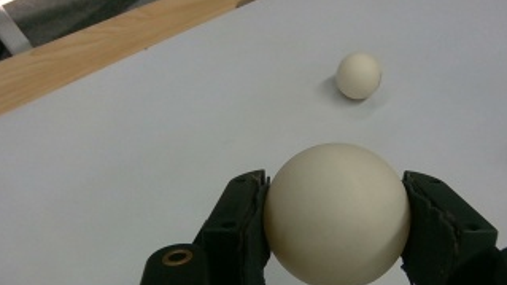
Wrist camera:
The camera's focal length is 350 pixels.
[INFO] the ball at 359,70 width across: 4 centimetres.
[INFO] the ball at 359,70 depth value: 29 centimetres.
